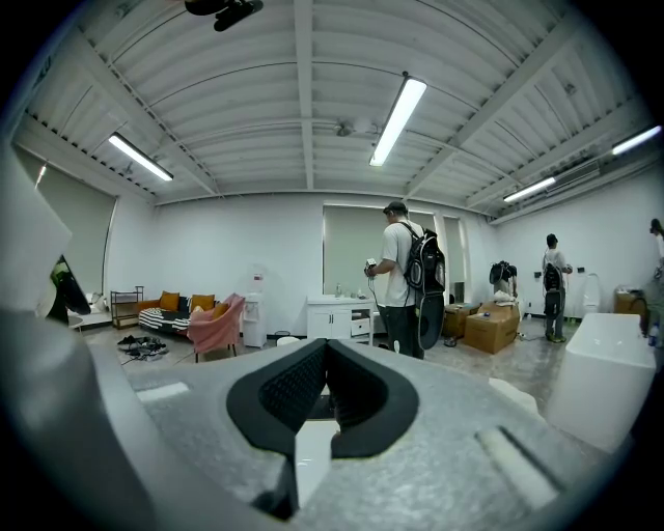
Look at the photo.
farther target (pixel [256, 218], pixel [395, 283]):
pixel [256, 218]
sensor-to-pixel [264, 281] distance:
2.45 meters
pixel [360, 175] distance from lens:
2.52 meters
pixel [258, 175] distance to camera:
2.41 meters
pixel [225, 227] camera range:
2.60 meters
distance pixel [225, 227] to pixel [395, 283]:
2.97 meters
